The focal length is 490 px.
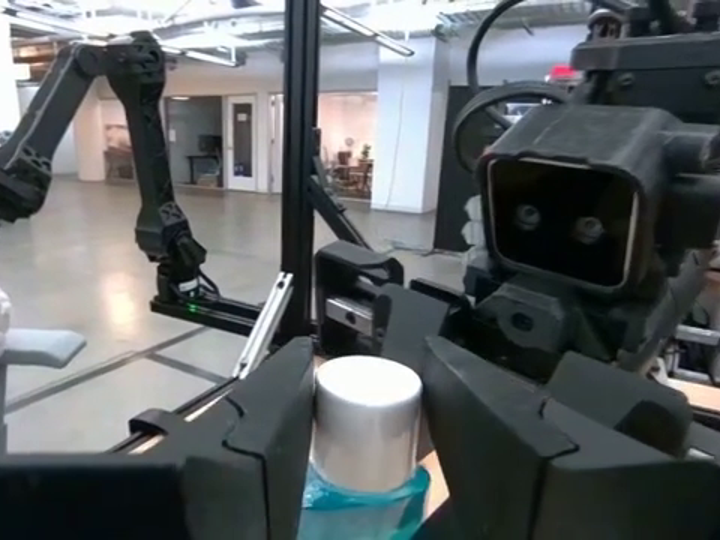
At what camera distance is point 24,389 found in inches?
82.97

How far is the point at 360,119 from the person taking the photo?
17.404ft

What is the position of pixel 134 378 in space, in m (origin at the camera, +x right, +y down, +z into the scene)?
(-1.118, 0.537, 2.298)

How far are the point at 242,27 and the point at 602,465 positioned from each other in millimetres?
5722

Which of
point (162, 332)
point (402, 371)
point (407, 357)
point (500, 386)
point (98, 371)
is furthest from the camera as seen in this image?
point (162, 332)

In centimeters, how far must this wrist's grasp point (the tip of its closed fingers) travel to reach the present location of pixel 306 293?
54.8

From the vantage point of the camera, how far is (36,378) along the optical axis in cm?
221.9

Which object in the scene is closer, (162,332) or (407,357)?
(407,357)

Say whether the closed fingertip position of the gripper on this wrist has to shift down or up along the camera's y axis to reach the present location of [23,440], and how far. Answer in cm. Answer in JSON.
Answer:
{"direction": "down", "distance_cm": 64.5}

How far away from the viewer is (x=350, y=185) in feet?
18.005

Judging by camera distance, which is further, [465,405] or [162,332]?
[162,332]

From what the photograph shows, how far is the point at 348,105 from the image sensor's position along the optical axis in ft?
17.342

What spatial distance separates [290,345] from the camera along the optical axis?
9.8cm

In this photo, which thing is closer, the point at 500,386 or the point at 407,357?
the point at 500,386

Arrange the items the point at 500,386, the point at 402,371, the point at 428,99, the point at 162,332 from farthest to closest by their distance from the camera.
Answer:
1. the point at 428,99
2. the point at 162,332
3. the point at 402,371
4. the point at 500,386

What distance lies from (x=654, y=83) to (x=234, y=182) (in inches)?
212.74

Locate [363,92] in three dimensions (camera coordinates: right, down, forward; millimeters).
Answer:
(26, -1907, 5220)

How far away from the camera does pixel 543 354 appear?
15.7 cm

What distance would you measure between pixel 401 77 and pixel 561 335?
5.359 m

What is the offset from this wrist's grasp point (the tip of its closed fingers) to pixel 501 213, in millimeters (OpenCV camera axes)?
(44, -37, 52)

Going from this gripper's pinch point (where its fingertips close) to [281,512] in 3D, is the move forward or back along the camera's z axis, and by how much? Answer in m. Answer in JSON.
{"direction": "back", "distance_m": 0.041}

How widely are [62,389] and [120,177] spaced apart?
3.658 m

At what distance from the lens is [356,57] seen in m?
5.139

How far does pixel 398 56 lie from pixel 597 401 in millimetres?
5440

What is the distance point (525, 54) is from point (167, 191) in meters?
4.861

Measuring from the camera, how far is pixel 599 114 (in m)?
0.150

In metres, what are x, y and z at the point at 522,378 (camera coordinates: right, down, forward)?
(0.052, 0.035, 0.162)
